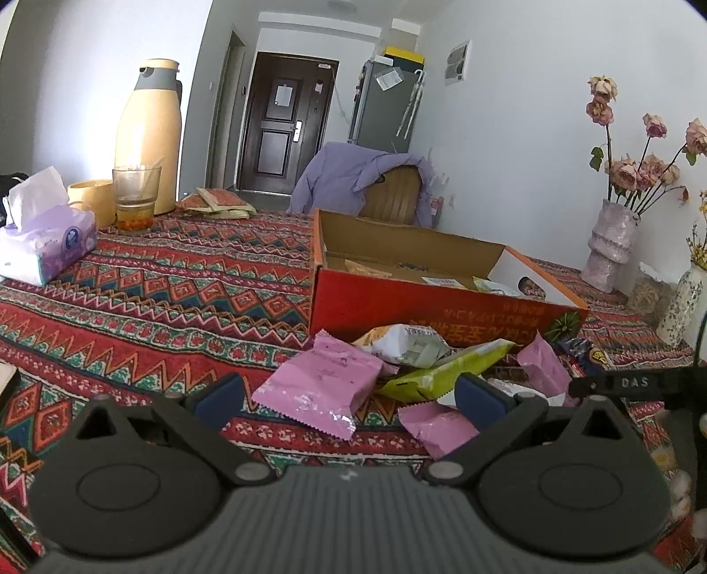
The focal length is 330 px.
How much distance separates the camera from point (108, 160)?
2.12 meters

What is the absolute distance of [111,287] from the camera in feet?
0.96

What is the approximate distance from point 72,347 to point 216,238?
31.4 cm

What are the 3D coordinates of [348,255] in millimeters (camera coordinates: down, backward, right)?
(-59, -496, -3)

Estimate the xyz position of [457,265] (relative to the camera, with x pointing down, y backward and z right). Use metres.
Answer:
(-0.049, -0.524, 0.176)

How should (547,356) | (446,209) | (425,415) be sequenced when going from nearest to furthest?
(425,415) → (547,356) → (446,209)

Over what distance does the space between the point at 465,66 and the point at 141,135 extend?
7.155ft

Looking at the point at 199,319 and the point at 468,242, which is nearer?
the point at 199,319

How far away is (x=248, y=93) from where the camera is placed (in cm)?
380.6

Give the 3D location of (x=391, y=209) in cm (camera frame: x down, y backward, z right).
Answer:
(-33.5, -126.4, 16.2)

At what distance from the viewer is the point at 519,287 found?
0.46m

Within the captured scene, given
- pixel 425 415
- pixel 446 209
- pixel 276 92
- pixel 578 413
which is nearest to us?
pixel 578 413

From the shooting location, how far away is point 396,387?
22.9 centimetres

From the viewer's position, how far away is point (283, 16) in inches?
123.69

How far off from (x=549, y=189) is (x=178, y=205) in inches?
50.29

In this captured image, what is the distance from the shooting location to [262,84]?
12.573 feet

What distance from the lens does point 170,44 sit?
1796mm

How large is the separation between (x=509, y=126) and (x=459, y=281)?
52.49 inches

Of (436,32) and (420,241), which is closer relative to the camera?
(420,241)

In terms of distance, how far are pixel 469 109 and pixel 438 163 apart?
0.53 m

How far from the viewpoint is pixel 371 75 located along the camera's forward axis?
101.04 inches

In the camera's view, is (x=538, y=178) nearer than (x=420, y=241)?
No

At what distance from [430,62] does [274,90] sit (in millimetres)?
2427
